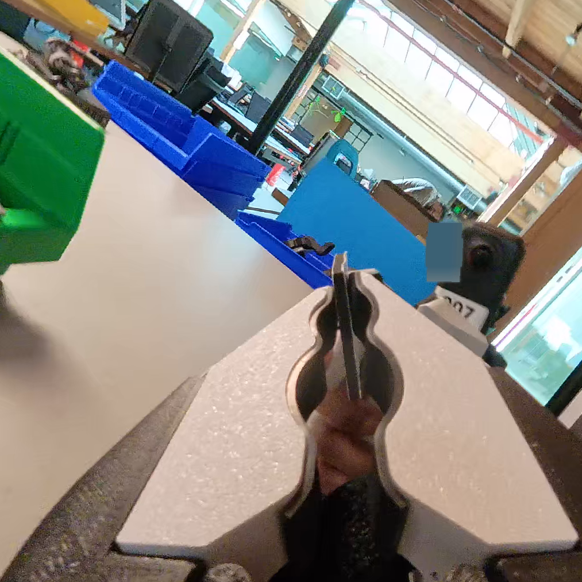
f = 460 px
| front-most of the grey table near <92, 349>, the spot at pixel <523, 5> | the grey table near <92, 349> |
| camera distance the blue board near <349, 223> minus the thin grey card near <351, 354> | 31 inches |
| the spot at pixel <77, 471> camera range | 8 inches |
